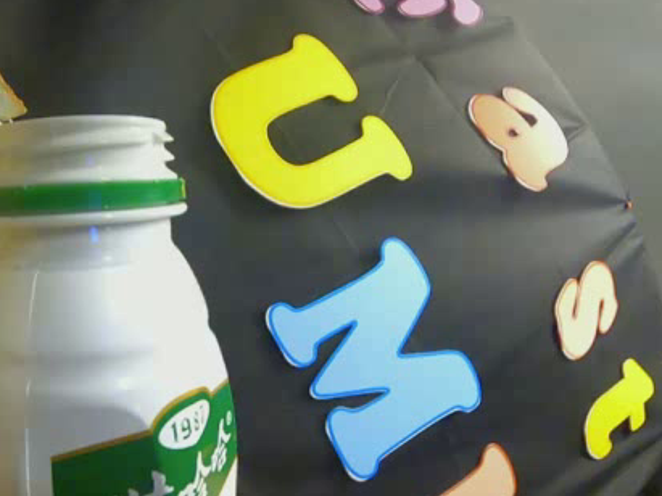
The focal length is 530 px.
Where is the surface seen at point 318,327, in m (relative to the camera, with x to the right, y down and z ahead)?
(-0.018, 0.144, 0.842)

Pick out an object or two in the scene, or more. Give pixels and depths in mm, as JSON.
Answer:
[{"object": "booth wall", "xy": [488, 239], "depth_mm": 1005}, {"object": "bottle", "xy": [94, 416], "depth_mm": 70}]

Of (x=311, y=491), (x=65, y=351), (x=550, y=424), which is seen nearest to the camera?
(x=65, y=351)

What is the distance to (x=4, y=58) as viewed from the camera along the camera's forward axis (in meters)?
0.78

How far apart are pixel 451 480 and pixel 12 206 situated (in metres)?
0.97

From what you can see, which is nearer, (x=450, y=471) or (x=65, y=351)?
(x=65, y=351)

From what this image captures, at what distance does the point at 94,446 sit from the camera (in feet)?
0.23

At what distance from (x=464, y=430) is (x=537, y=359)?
0.23 m

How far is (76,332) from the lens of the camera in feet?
0.24

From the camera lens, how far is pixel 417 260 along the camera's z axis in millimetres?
936

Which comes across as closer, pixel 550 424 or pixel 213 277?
pixel 213 277

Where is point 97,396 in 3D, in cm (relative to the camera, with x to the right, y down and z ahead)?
(-3.4, 2.6, 7.1)

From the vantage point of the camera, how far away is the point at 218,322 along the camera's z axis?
79.5cm

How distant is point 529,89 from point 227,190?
836 millimetres

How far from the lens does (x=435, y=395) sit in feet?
2.90

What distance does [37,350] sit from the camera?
0.229ft

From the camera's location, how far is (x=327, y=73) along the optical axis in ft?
3.26

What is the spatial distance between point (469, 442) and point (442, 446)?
0.203 ft
